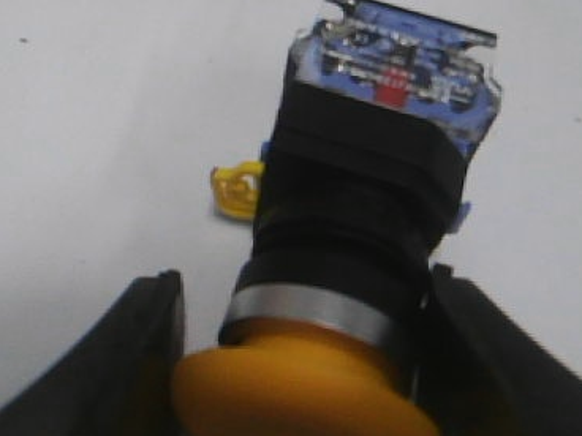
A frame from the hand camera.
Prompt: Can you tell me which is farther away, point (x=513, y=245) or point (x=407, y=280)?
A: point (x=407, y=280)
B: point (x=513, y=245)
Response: B

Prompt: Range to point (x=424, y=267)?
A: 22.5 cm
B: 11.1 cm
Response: B

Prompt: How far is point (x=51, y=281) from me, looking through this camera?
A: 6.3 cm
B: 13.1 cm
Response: B

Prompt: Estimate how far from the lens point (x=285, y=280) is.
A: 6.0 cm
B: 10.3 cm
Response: B

